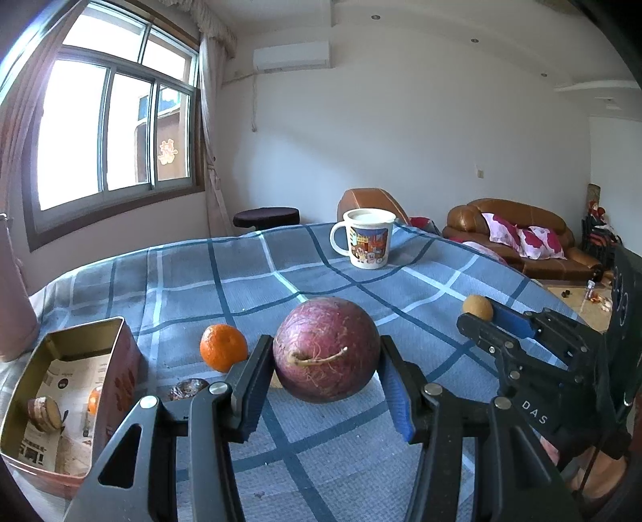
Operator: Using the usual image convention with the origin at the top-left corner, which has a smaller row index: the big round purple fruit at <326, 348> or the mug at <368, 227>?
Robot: The mug
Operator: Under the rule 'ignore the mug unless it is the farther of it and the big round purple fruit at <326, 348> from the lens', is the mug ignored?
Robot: No
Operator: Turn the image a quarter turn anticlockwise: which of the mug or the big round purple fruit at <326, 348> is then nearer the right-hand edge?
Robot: The big round purple fruit
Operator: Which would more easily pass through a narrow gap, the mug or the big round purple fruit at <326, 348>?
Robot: The big round purple fruit
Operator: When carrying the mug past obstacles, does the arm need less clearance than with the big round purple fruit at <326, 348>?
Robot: No
